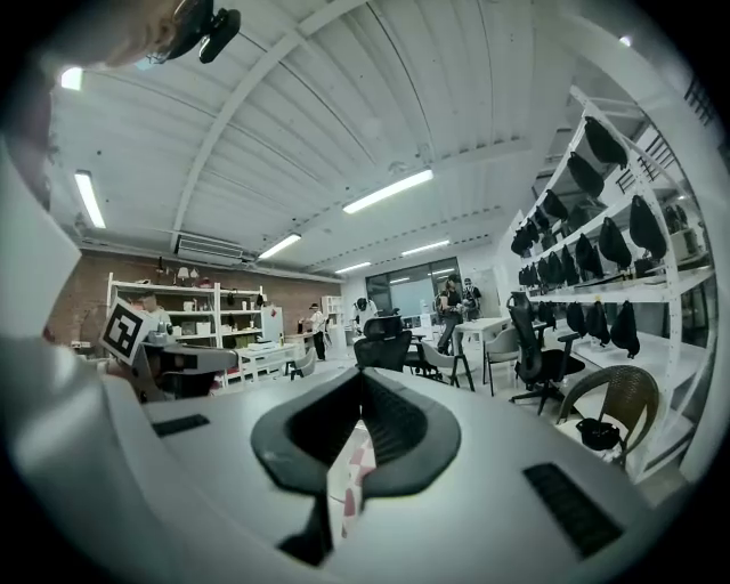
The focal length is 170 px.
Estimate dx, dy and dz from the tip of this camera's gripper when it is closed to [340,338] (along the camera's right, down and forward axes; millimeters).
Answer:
(-678, 1409, 4573)

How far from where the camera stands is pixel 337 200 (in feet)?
8.171

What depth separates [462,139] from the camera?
1.467 m

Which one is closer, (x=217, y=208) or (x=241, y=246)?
(x=217, y=208)

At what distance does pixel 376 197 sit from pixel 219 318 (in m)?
3.531

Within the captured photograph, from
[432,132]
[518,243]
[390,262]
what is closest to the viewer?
[432,132]

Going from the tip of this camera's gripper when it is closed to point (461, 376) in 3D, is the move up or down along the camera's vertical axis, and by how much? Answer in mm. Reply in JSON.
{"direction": "down", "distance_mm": 1283}

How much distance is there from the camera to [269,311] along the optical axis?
380.2cm

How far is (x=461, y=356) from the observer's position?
1.473m

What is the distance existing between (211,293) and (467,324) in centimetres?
480.7

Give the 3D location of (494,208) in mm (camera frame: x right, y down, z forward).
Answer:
(2750, -1656, 2965)

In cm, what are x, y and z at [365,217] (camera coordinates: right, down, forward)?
(1.3, -129.1, 309.5)

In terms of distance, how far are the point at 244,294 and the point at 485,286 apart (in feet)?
19.904

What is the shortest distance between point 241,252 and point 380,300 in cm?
368.2

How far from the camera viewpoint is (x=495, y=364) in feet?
7.545

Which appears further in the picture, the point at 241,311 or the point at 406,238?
the point at 406,238

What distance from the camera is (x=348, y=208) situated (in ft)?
6.999

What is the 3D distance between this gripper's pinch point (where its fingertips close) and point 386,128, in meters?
2.084

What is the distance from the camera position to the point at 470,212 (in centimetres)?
317.7

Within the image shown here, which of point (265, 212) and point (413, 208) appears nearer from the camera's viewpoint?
point (265, 212)

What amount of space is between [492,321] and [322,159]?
10.520 feet

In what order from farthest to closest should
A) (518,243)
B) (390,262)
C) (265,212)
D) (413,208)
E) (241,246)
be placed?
(390,262)
(241,246)
(413,208)
(265,212)
(518,243)

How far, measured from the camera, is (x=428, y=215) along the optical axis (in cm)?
322.3

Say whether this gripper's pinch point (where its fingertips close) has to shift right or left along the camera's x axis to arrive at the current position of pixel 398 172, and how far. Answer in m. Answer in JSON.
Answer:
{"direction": "right", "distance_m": 0.352}

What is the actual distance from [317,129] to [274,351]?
278.0 cm

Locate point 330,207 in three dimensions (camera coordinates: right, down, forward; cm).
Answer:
(-56.4, -128.8, 262.9)

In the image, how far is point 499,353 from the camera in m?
1.512
